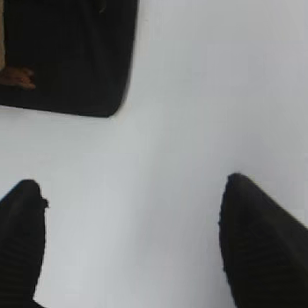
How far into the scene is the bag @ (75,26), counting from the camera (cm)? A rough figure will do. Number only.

27

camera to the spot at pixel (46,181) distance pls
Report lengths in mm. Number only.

394

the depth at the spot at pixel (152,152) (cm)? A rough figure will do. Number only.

40

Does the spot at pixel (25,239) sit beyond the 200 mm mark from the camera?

No

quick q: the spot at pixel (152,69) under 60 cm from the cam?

Yes

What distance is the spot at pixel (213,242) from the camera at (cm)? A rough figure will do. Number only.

38

